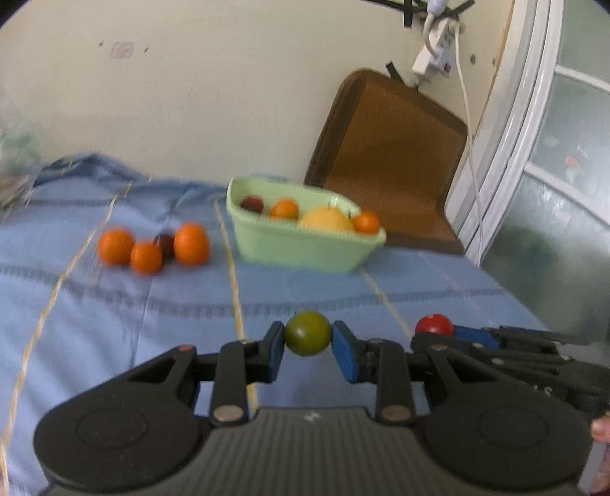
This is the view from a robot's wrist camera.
the green fruit near (307, 333) or pixel (393, 155) nearer camera:
the green fruit near (307, 333)
pixel (466, 160) camera range:
611 millimetres
pixel (216, 273) vs pixel (543, 300) farther:
pixel (543, 300)
less depth (pixel (209, 81) vs pixel (296, 91)):
pixel (209, 81)
pixel (292, 137) camera range:
442 millimetres
